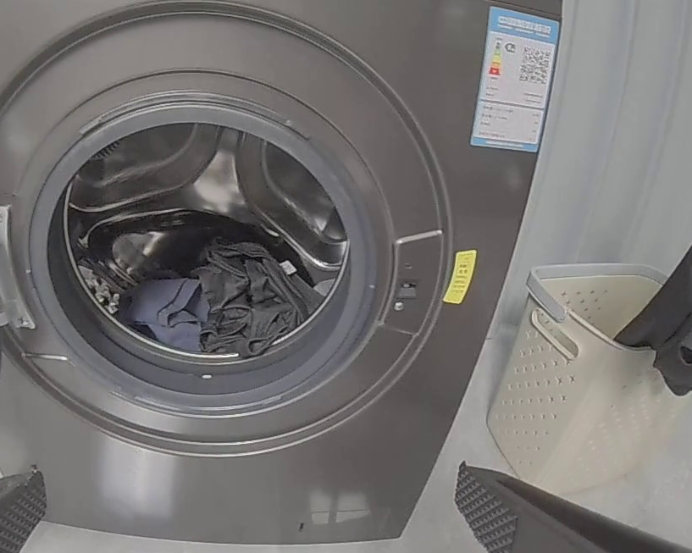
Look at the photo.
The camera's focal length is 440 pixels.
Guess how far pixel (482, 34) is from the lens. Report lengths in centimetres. 31.2 cm
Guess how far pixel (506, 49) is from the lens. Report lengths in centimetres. 32.1 cm
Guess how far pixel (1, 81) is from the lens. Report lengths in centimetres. 25.4 cm
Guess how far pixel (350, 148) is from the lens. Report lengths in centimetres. 34.9 cm
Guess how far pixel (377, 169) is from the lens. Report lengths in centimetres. 35.9 cm
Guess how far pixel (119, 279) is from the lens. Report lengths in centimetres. 67.2 cm
